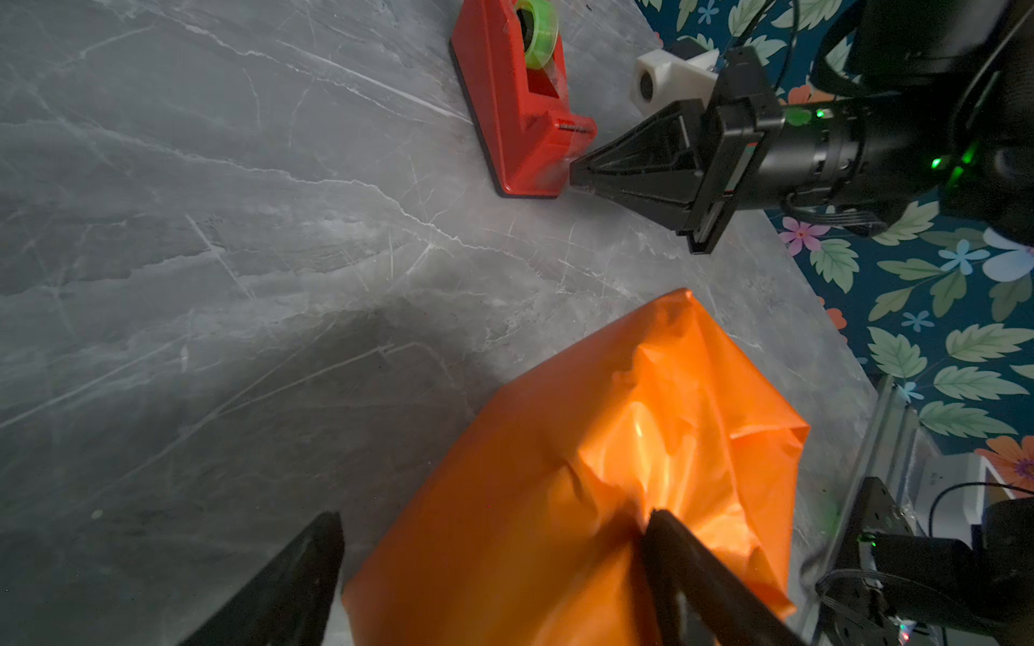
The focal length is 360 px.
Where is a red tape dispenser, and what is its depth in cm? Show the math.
Pixel: (504, 43)
Edge pixels: (471, 112), (566, 78)
Apparent size = √((566 - 471)² + (112 - 78)²) = 101 px
Actual size ≈ 7.5 cm
Depth = focal length · actual size / apparent size = 360 · 7.5 / 101 = 26.7 cm
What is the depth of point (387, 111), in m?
0.26
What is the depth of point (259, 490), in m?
0.16
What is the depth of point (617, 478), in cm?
9.3
